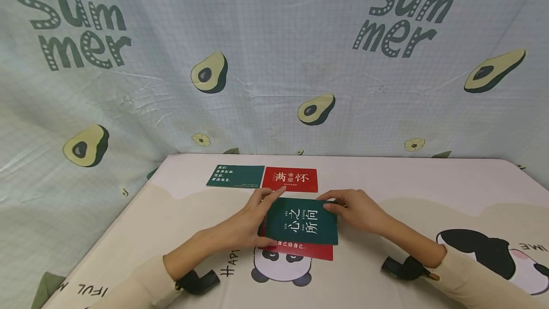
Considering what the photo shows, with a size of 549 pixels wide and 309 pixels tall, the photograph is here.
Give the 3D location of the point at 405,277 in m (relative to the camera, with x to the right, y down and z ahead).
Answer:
(0.206, 0.218, 0.329)

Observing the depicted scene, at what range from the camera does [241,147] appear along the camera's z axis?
0.61 m

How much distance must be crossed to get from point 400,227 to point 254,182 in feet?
1.09

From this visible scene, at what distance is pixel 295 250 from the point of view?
393 millimetres

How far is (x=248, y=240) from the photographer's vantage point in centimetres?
34.1

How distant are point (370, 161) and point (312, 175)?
20.1cm

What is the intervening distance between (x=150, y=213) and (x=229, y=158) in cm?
25.1

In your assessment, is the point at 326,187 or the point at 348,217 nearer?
the point at 348,217

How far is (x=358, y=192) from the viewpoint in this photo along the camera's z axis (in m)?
0.38

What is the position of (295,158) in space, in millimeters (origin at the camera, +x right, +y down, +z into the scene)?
(58, 11, 617)

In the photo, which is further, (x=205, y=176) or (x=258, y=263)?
(x=205, y=176)

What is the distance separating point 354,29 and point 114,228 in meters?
0.67

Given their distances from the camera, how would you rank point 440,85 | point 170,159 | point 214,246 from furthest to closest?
point 170,159, point 440,85, point 214,246

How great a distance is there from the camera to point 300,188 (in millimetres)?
517

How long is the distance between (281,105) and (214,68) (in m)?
0.18

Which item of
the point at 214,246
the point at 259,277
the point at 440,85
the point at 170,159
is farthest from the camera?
the point at 170,159

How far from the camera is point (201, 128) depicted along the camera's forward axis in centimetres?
57.8

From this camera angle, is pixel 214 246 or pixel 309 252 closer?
pixel 214 246

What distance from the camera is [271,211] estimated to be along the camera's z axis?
0.42m

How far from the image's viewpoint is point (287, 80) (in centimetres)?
48.8

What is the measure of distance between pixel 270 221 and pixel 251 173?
7.23 inches

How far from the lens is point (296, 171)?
0.57 m

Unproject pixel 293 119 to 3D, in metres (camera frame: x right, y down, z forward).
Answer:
(0.045, -0.105, 0.555)
